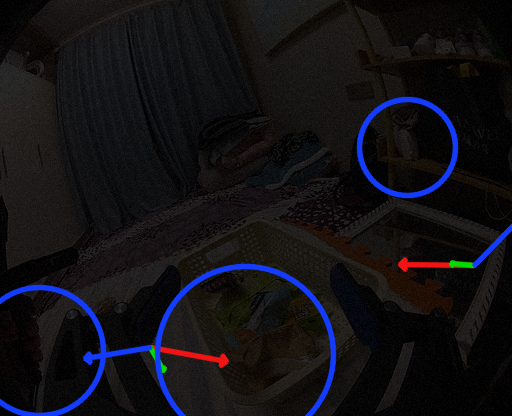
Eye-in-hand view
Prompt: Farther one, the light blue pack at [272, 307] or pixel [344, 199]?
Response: pixel [344, 199]

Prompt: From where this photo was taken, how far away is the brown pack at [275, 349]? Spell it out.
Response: sixteen centimetres

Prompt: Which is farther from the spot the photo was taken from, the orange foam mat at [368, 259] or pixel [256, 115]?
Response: pixel [256, 115]

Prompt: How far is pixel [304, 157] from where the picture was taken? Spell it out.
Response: one hundred nineteen centimetres

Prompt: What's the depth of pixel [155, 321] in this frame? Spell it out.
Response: seven centimetres

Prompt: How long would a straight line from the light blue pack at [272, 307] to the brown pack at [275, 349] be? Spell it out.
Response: seven centimetres

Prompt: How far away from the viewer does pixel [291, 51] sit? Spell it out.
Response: one hundred one centimetres

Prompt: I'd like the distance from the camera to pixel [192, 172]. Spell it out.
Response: one hundred sixty-four centimetres

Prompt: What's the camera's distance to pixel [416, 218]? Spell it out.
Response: forty centimetres

